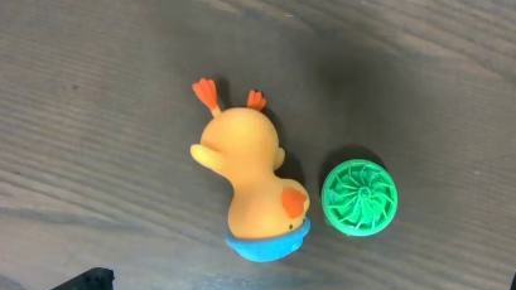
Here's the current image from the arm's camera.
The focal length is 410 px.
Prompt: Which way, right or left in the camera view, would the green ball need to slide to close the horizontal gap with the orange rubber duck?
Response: left

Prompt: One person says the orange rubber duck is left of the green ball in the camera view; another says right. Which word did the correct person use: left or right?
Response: left

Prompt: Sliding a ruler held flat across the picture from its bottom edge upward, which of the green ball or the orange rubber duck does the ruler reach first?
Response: the green ball

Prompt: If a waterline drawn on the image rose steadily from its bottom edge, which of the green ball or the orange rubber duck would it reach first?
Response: the green ball

